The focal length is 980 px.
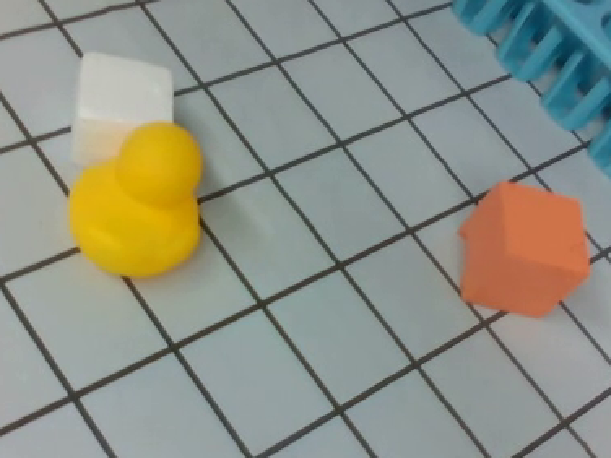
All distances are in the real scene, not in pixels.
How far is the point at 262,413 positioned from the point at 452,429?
7.1cm

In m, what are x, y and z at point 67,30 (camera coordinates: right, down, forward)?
(-0.096, -0.080, 0.400)

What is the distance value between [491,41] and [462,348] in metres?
0.179

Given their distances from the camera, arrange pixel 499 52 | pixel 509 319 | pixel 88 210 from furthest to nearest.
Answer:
pixel 499 52 → pixel 509 319 → pixel 88 210

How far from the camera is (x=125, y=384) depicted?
32.1cm

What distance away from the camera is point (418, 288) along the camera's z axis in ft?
1.268

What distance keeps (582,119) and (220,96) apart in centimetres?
17.1

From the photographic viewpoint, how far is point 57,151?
0.363 metres

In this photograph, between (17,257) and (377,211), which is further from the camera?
(377,211)

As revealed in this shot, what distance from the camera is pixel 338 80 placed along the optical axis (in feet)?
1.431

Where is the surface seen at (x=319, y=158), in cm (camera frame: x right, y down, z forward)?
(0.6, -2.9, 40.7)

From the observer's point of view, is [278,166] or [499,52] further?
[499,52]

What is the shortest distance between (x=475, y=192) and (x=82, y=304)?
7.17 inches

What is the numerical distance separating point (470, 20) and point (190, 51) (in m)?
0.146

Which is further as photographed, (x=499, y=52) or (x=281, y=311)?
(x=499, y=52)

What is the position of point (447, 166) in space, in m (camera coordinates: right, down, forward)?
(0.061, -0.027, 0.429)

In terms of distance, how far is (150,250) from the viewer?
333 millimetres

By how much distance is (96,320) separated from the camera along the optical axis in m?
0.330

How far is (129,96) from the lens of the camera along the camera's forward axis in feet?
1.167

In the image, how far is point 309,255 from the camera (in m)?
0.377

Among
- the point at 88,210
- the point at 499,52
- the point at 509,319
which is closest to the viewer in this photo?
the point at 88,210

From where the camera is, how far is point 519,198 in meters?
0.382

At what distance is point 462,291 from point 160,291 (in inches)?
4.83
